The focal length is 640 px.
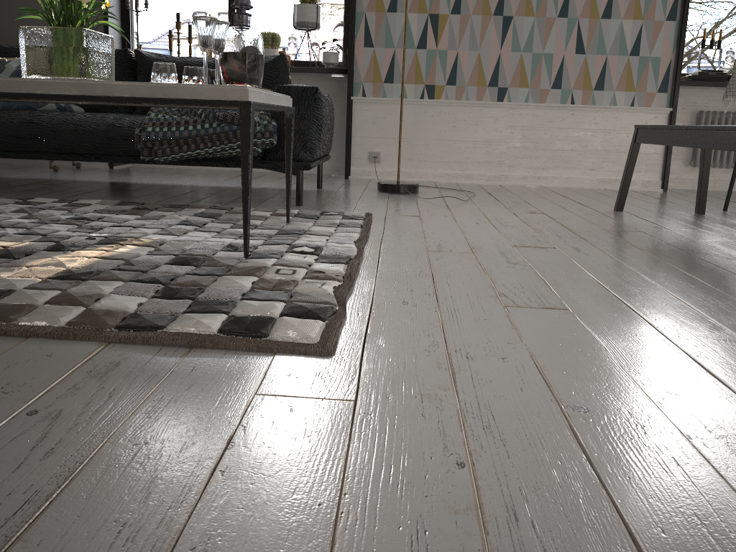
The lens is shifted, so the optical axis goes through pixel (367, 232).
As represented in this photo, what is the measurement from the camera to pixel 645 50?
449 cm

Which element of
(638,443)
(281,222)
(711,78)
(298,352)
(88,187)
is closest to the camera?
(638,443)

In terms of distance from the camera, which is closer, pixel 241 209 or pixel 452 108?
pixel 241 209

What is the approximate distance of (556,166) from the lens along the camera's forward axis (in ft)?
15.3

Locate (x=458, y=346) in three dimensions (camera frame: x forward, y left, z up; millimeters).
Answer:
(1238, -177, -221)

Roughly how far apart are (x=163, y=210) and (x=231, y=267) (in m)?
1.13

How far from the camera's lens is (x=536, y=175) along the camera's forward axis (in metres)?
4.66

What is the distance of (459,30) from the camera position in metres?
4.53

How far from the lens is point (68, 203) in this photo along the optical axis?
2.82 meters

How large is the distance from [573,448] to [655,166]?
4.24 meters

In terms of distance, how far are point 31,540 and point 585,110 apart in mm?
4517

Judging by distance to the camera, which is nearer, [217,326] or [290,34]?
[217,326]

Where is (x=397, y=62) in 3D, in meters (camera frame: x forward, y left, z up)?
(4.59, -0.22, 1.23)

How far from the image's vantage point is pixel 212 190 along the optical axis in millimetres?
3629

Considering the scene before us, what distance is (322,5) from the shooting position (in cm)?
3427

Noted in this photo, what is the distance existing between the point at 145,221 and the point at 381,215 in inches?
40.4

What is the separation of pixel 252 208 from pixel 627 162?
6.38ft

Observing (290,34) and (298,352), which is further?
(290,34)

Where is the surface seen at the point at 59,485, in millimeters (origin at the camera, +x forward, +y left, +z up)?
(726, 352, -289)

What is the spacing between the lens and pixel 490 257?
208cm

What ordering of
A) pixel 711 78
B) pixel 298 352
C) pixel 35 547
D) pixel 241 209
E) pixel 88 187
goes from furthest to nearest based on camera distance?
1. pixel 711 78
2. pixel 88 187
3. pixel 241 209
4. pixel 298 352
5. pixel 35 547

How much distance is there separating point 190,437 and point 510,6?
14.0 feet

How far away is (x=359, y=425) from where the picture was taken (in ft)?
2.93
